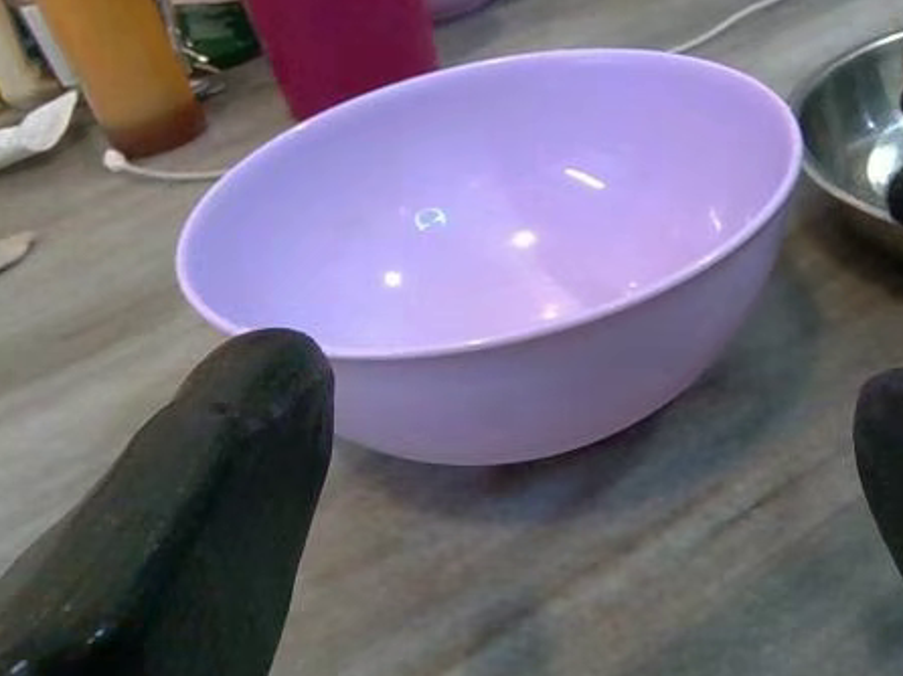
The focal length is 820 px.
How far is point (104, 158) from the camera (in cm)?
44.0
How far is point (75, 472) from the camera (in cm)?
22.9
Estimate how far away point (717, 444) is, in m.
0.192
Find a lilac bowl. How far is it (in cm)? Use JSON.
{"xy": [495, 233], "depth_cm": 25.5}
